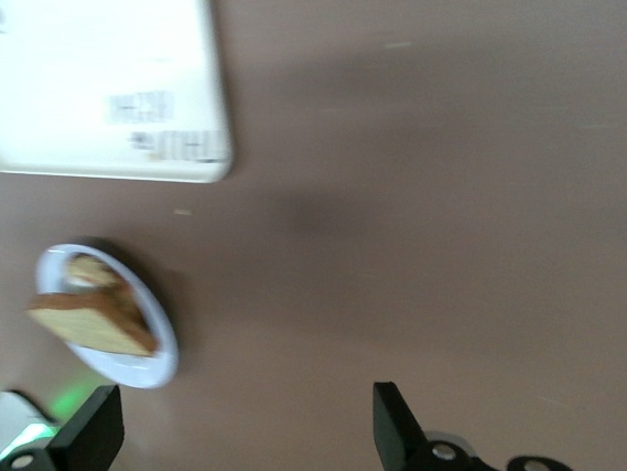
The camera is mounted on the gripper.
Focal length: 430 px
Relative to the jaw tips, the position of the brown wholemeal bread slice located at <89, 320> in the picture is higher.
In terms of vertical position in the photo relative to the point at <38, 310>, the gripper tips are further down.
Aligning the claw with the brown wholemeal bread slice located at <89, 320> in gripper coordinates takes 7.9 in left and 3.0 in down.
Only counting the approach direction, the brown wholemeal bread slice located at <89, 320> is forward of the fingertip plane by 12.4 in.
